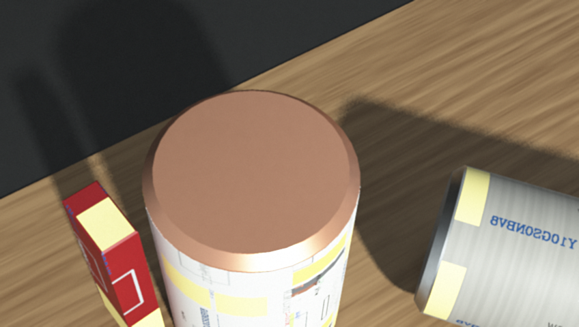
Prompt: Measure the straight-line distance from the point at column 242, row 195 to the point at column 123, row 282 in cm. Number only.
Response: 6.6

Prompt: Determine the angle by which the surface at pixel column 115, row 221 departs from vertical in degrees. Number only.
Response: 90

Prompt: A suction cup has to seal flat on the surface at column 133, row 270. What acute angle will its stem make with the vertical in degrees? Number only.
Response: 90

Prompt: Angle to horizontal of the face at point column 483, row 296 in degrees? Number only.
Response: 60

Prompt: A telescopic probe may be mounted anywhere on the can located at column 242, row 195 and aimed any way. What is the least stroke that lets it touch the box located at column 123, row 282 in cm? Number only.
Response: 0.5

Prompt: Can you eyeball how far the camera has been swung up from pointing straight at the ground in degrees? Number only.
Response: 34

